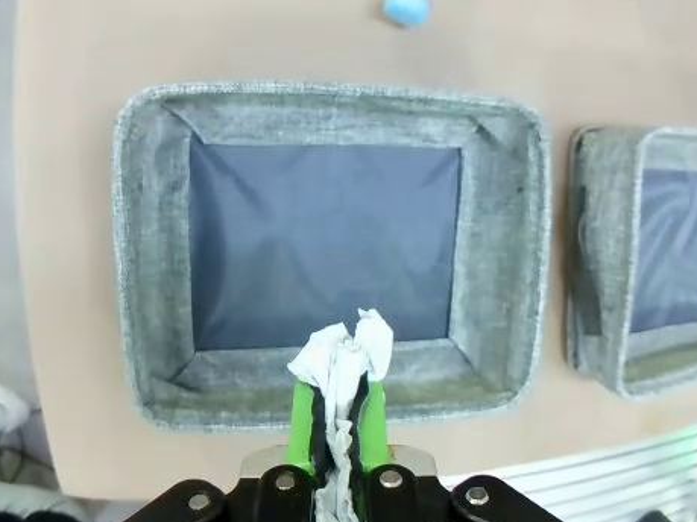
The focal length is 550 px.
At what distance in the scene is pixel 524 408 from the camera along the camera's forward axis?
1.579 feet

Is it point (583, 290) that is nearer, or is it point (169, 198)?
point (169, 198)

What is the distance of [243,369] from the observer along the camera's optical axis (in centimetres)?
41.8

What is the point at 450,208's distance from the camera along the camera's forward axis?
0.429 m

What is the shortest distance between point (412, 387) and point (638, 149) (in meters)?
0.251

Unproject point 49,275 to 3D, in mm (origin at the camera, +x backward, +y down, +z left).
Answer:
(-387, 10, 233)

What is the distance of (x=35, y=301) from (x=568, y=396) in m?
0.480

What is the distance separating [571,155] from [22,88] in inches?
17.79

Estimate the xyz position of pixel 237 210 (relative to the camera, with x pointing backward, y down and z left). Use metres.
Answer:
(-0.400, -0.038, 0.081)

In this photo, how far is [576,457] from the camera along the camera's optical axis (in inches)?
26.84

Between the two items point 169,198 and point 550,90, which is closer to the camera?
point 169,198

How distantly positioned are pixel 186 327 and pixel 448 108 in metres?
0.251

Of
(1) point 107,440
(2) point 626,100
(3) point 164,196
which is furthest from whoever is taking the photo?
(2) point 626,100

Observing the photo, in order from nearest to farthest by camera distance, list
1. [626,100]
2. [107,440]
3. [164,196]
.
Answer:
[164,196] → [107,440] → [626,100]

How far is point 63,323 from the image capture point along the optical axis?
39.5 centimetres

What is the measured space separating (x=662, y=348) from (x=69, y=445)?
56.6 cm

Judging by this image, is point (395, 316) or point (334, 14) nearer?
point (334, 14)

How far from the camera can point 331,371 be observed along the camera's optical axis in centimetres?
13.9

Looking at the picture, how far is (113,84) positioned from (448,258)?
0.294 m

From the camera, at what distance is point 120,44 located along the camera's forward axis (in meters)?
0.369

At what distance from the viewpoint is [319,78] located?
15.84 inches

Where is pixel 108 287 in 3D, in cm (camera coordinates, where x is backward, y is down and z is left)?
(-39.8, 2.0, 18.5)

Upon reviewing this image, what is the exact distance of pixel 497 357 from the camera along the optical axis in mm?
428
